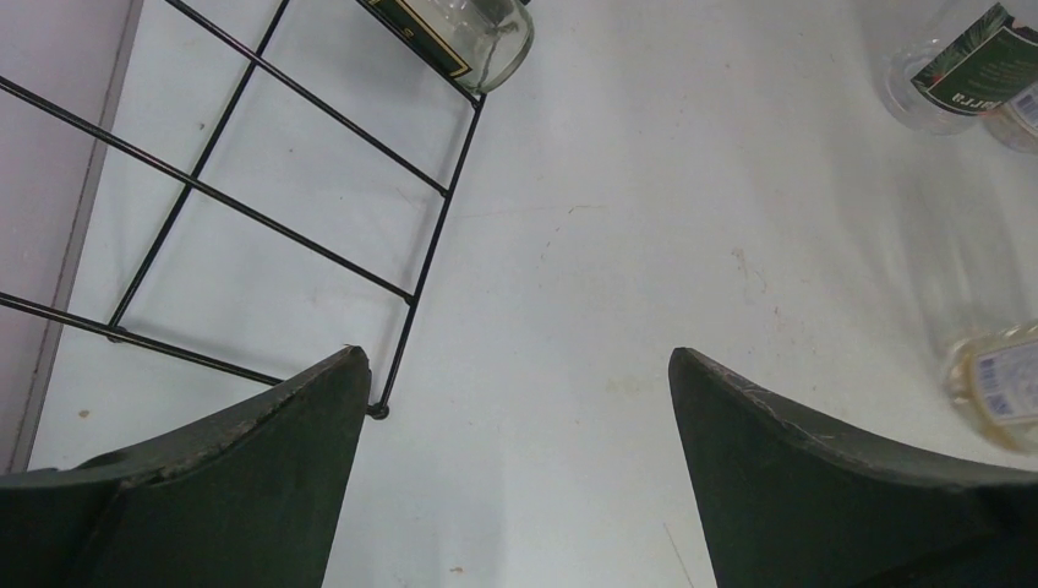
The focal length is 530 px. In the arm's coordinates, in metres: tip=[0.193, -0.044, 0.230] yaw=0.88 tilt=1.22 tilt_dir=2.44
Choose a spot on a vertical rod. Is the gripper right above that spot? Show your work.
Vertical rod: pixel (207, 152)
Where the gripper would land: (501, 429)
Gap right in the picture ≈ -0.236 m
Gap up in the picture ≈ 0.211 m
Picture right, in the arm's axes = (cos(yaw), sin(yaw)) = (cos(0.88), sin(0.88)) = (0.637, 0.771)
Picture up, in the arm's axes = (-sin(yaw), cos(yaw)) = (-0.771, 0.637)
Move = gap right × picture right + gap up × picture up = -0.236 × (0.637, 0.771) + 0.211 × (-0.771, 0.637) = (-0.313, -0.048) m
Target = tip + move = (0.193, -0.044) + (-0.313, -0.048) = (-0.120, -0.092) m
Length of the move = √((-0.313)² + (-0.048)²) = 0.317 m
Lined up (within 0.02 m)? 0.317 ≥ 0.02, so no
